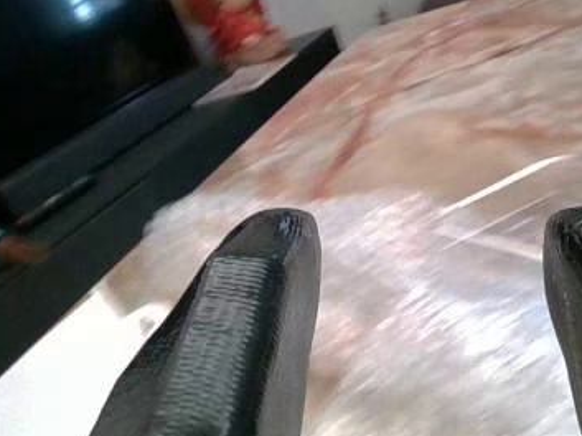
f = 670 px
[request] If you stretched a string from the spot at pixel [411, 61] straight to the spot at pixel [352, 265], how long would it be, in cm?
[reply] Straight line: 41.9 cm.
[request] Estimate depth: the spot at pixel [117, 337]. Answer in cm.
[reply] Roughly 34.2 cm.
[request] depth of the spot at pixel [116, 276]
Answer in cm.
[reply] Approximately 48.6 cm.
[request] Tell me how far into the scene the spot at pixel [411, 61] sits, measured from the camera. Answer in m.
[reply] Somewhere near 0.715 m.
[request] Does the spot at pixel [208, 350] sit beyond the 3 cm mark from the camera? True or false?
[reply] true
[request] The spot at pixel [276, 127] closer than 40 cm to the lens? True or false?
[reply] false
